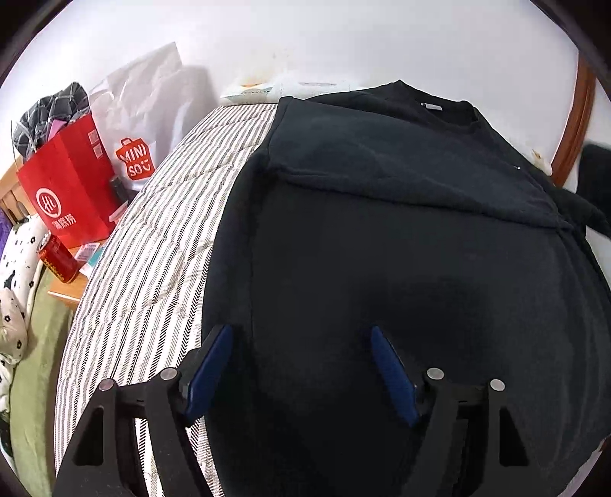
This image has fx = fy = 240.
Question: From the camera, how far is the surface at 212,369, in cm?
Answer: Approx. 8.3 cm

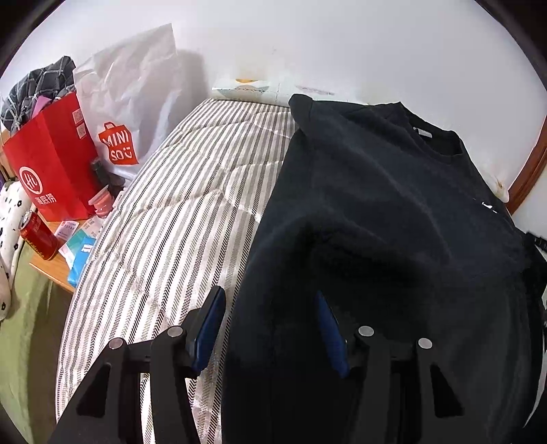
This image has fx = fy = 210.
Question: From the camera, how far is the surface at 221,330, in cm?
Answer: Approx. 12.1 cm

